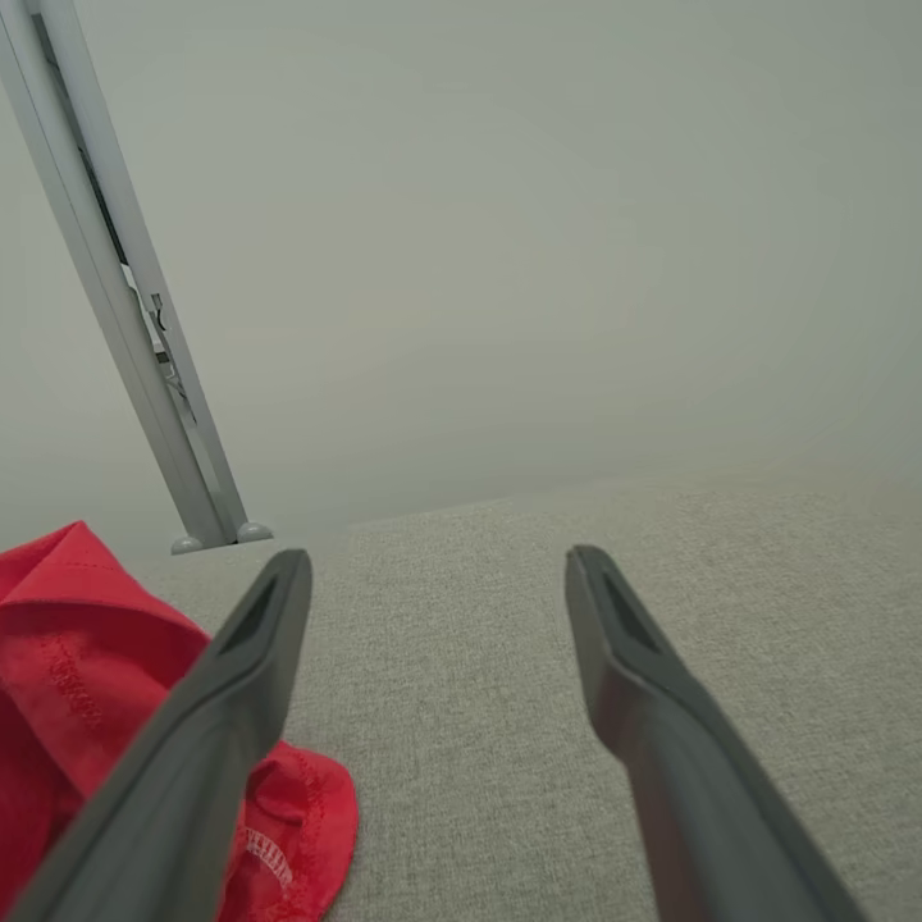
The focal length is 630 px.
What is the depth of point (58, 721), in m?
0.166
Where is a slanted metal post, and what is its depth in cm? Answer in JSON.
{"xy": [122, 319], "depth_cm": 62.2}
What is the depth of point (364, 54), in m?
0.530
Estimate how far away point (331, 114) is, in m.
0.550
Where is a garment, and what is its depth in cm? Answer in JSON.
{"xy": [35, 666], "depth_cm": 16.3}
